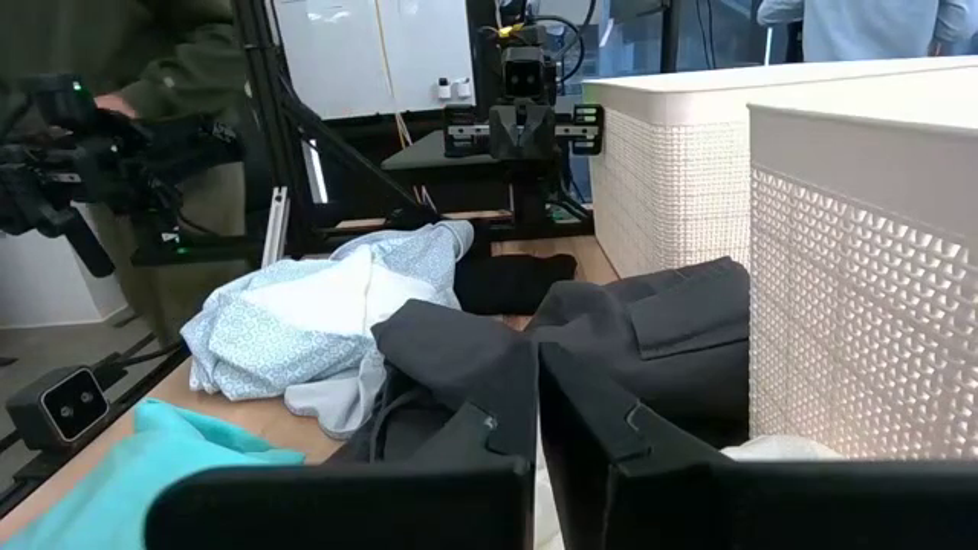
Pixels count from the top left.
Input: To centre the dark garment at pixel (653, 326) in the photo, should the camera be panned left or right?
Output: right
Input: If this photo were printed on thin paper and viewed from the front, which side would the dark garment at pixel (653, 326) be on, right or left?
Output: right
